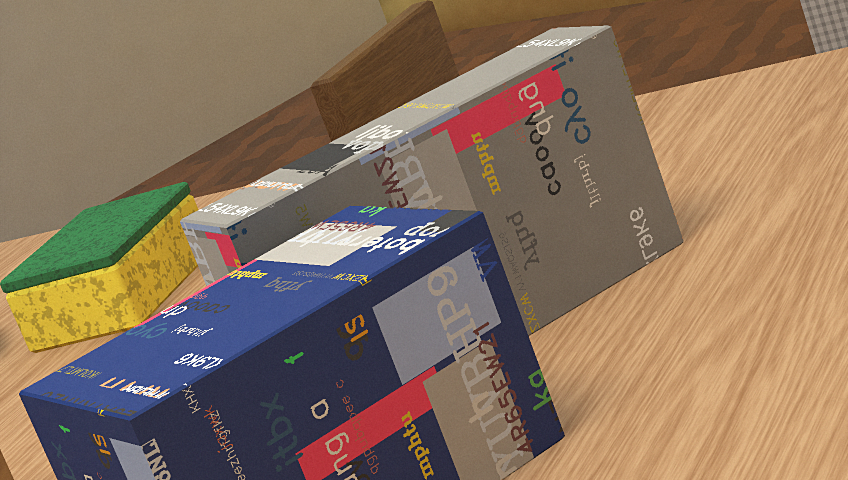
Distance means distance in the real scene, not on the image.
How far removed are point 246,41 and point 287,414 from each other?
4371 millimetres

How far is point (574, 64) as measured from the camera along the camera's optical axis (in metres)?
0.712

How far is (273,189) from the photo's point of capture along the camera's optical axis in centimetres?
66.6

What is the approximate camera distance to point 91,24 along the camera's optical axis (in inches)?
180.28

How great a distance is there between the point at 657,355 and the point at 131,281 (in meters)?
0.317

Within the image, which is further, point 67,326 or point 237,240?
point 67,326

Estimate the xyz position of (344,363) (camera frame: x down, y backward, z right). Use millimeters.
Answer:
(35, -568, -23)

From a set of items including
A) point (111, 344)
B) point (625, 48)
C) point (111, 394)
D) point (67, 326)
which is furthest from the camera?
point (625, 48)

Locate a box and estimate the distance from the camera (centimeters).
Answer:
(317, 367), 56.3 centimeters

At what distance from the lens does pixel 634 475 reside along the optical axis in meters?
0.574

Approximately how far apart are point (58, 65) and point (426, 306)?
4040 mm

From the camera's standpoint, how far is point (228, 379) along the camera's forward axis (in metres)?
0.547

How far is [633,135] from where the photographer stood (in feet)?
2.388

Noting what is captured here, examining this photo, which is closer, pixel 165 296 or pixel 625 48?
pixel 165 296

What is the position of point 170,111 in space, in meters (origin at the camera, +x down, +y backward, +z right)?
(-0.302, -4.721, -0.596)

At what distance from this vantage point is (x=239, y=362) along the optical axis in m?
0.548

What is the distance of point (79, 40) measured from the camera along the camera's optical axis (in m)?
4.556

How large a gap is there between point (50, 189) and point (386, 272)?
13.146 ft
